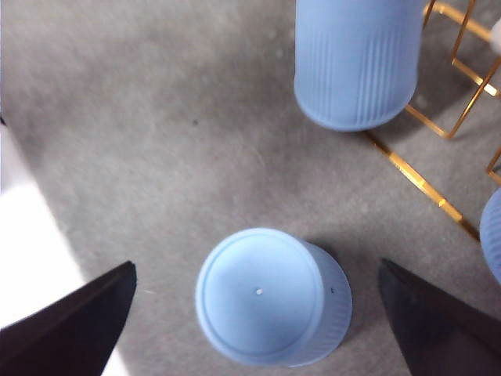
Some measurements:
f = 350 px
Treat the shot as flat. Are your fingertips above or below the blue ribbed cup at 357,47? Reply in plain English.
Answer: The fingertips appear below the blue ribbed cup at 357,47 in the shot.
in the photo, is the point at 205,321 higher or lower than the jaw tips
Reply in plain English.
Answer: In the photo, the point at 205,321 appears lower than the jaw tips.
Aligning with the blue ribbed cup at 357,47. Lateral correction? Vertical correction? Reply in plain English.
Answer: 4.7 centimeters to the right and 7.3 centimeters up in the gripper frame.
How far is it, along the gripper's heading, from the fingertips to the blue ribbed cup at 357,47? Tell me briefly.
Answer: 7.8 centimeters along the approach axis.
